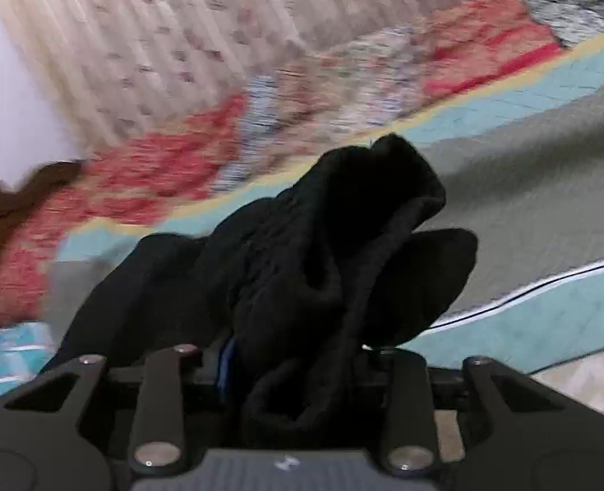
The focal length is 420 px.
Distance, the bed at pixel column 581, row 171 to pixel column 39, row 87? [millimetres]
Estimated: 1759 millimeters.
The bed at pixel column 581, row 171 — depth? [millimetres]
The camera is 434 millimeters from the bed at pixel column 581, row 171.
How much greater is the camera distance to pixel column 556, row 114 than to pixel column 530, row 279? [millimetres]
Just about 68 millimeters.
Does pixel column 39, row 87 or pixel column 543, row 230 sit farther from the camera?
Farther: pixel column 39, row 87
